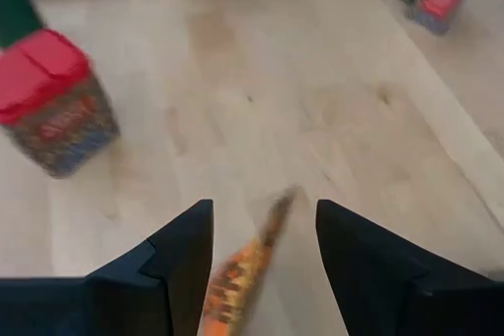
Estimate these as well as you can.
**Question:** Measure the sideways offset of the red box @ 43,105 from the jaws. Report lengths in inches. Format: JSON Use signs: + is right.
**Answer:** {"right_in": -5}

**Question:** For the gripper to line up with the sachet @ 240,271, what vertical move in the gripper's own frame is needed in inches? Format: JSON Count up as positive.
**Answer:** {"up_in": -4}

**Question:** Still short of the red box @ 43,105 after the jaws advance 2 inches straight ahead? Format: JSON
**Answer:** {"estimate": true}

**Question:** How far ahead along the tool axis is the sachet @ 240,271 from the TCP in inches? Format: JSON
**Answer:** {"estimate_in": 3}

